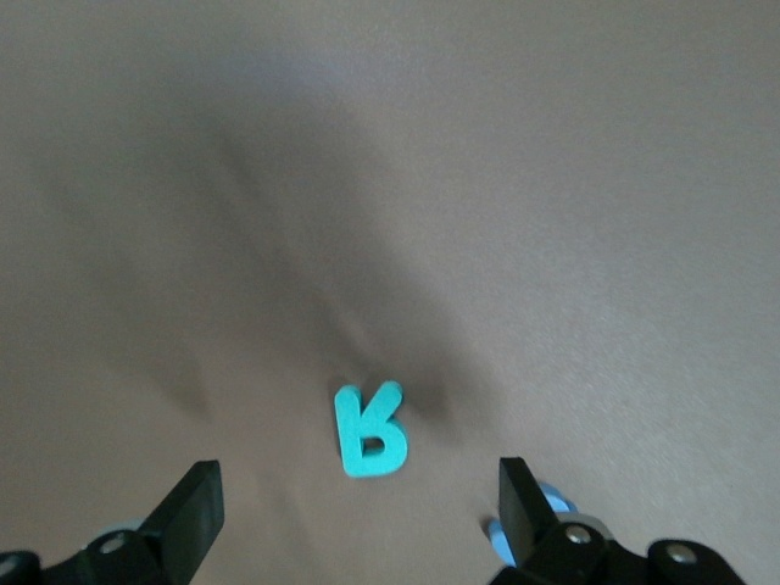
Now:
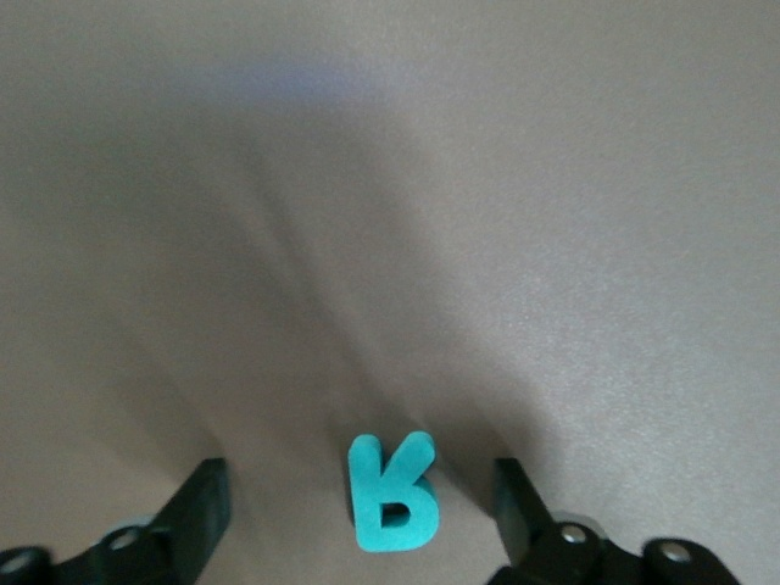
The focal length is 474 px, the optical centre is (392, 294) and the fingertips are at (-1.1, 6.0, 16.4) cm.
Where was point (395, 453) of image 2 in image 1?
[371, 399]
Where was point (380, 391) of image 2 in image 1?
[356, 347]
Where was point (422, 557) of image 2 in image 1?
[396, 481]
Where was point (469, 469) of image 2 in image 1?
[432, 408]
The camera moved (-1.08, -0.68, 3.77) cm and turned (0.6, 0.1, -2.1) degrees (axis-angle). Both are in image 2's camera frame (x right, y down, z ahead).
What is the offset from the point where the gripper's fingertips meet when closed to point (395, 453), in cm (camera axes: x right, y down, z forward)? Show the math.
Match in image 1: (371, 399)
Lens distortion: small
Corrected for the turn = (371, 399) rotated by (-0.6, -0.1, 2.1) degrees = (366, 403)
Shift in y = 403 − 453 = -50 px
Pixels from centre = 403 − 294 = 109 px
Depth = (focal length × move down − pixels from centre × move ahead) ÷ shift = (474 × (-0.68) − 109 × 3.77) ÷ (-50) = (-322.32 − 410.93) ÷ (-50) = -733.25 ÷ (-50) = 14.7 cm
Right of the camera = (x − centre x) × depth ÷ focal length = (395 − 392) × 14.7 ÷ 474 = 0.1 cm
Down from the camera = (y − centre y) × depth ÷ focal length = (453 − 294) × 14.7 ÷ 474 = 4.9 cm
Offset = (right, down, depth) − fingertips = (0.1, 4.9, 14.7) − (-1.1, 6.0, 16.4) = (1.2, -1.1, -1.7) cm
Between the fingers? maybe
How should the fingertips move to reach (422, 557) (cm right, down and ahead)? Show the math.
Match in image 1: (396, 481)
Lens distortion: small
Corrected for the turn = (396, 481) rotated by (-0.6, -0.1, 2.1) degrees = (388, 487)
Shift in y = 487 − 557 = -70 px
Pixels from centre = 487 − 294 = 193 px
Depth = (focal length × move down − pixels from centre × move ahead) ÷ shift = (474 × (-0.68) − 193 × 3.77) ÷ (-70) = (-322.32 − 727.61) ÷ (-70) = -1049.93 ÷ (-70) = 15.0 cm
Right of the camera = (x − centre x) × depth ÷ focal length = (422 − 392) × 15.0 ÷ 474 = 0.9 cm
Down from the camera = (y − centre y) × depth ÷ focal length = (557 − 294) × 15.0 ÷ 474 = 8.3 cm
Offset = (right, down, depth) − fingertips = (0.9, 8.3, 15.0) − (-1.1, 6.0, 16.4) = (2.0, 2.3, -1.4) cm
Between the fingers? no
